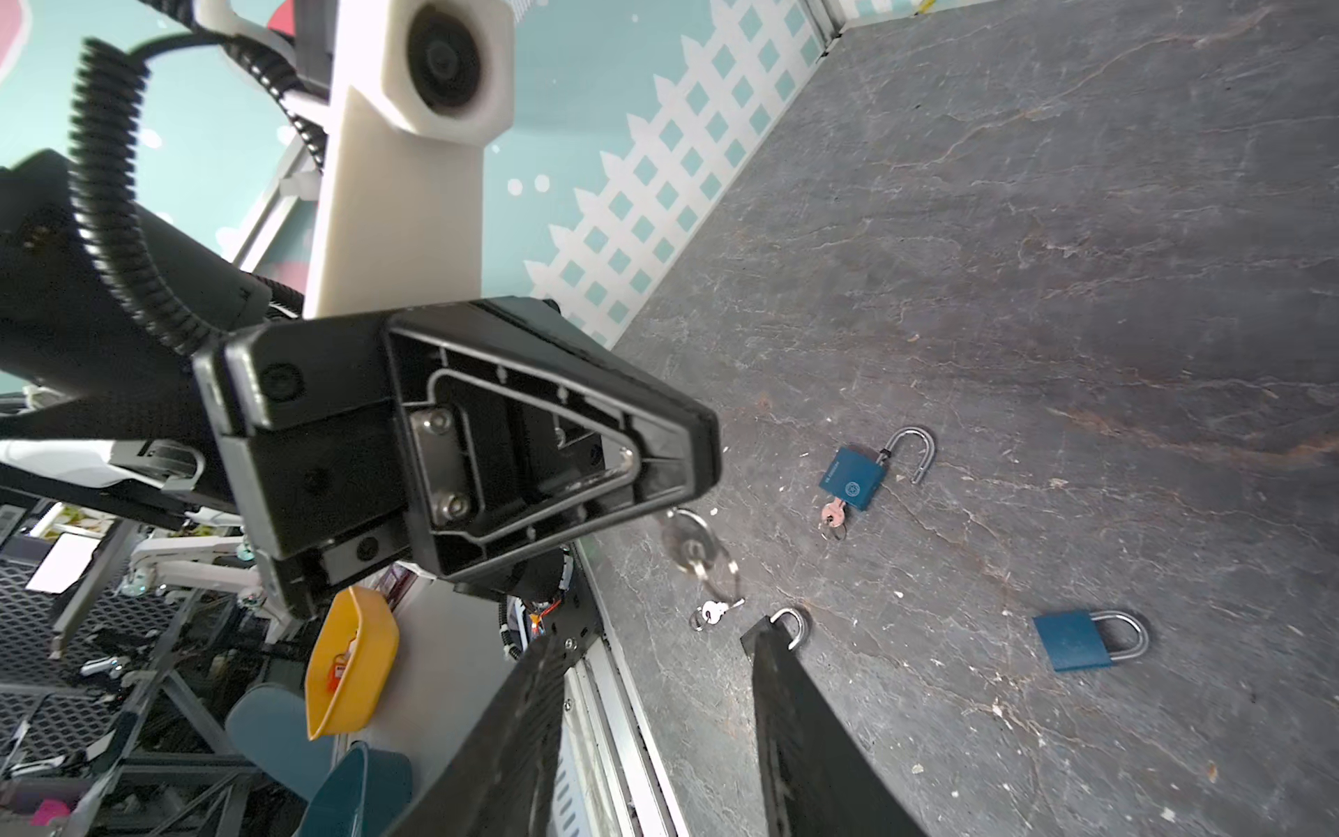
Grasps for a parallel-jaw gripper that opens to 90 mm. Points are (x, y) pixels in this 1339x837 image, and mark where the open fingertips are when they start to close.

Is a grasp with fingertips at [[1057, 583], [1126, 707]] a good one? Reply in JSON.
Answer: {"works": true}

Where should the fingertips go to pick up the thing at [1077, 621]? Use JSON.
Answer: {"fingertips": [[1070, 589], [1121, 695]]}

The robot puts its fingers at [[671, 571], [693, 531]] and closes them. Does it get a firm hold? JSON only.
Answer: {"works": true}

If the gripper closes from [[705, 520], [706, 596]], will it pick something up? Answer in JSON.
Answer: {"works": false, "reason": "slips"}

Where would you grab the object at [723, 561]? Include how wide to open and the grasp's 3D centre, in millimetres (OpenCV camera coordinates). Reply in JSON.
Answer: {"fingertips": [[685, 586], [718, 522]], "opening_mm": 62, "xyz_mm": [39, 130, 426]}

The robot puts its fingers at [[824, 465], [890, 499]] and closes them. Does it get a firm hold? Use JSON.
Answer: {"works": true}

